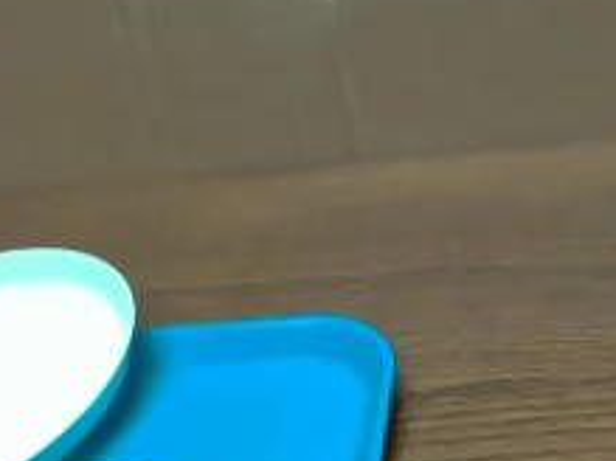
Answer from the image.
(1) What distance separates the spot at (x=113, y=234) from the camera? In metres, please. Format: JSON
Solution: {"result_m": 0.624}
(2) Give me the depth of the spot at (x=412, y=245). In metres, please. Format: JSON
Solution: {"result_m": 0.520}
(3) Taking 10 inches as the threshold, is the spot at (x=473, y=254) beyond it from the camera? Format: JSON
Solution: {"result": true}
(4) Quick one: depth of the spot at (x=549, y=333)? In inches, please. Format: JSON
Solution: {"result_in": 16.6}
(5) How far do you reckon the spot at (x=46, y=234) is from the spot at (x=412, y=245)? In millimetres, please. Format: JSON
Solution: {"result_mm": 272}
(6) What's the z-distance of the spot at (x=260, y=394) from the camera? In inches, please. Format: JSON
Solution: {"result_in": 16.9}
